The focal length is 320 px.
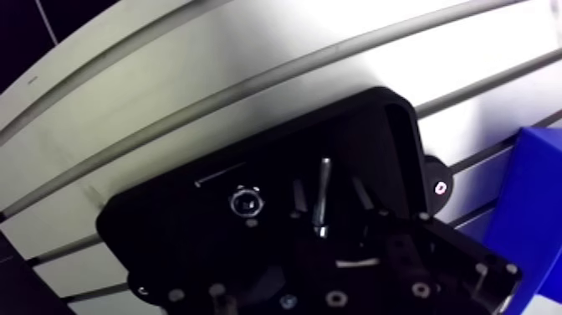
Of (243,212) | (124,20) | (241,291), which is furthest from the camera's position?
(243,212)

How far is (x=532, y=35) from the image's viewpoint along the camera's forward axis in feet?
0.488

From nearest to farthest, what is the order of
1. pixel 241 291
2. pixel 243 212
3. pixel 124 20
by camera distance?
pixel 241 291 < pixel 124 20 < pixel 243 212

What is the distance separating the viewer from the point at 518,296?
16.5 centimetres

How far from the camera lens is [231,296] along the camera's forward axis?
102 millimetres

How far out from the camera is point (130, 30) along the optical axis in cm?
14.8

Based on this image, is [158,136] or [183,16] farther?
[158,136]

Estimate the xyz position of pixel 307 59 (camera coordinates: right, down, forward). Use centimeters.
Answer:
(2.0, -5.3, 16.4)

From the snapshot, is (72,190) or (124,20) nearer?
(124,20)

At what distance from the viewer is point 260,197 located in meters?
0.176

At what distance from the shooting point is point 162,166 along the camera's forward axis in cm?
18.3

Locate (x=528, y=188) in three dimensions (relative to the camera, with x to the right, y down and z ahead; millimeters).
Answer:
(180, 19, 169)

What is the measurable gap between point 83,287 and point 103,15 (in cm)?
21.9

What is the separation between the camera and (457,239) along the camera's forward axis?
11.3 centimetres

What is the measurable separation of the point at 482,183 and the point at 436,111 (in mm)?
75

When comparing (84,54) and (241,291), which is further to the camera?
(84,54)

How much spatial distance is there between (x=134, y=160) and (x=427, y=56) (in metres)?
0.181

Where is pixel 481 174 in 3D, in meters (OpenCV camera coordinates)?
(0.153, 0.010, 0.194)

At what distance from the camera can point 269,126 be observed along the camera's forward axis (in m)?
0.175

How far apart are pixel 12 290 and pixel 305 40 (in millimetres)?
352

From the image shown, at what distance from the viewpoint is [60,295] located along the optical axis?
0.235 metres

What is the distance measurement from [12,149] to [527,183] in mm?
361

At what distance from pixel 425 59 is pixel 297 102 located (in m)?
0.078
